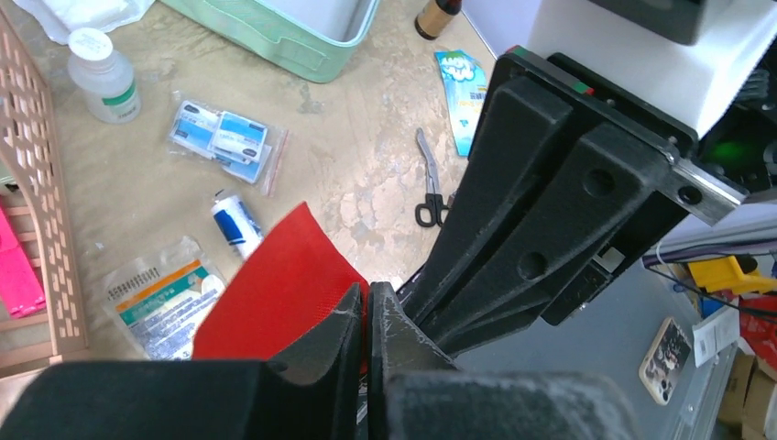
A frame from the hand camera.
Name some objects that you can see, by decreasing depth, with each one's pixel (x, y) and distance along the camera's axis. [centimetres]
1. smartphone: [662, 367]; 66.3 cm
2. green plastic container: [313, 40]; 43.0 cm
3. plastic packet: [248, 149]; 42.8 cm
4. plastic packet: [159, 300]; 36.8 cm
5. white plastic bottle: [105, 77]; 32.6 cm
6. pink plastic object: [21, 292]; 31.8 cm
7. beige plastic basket: [28, 145]; 28.3 cm

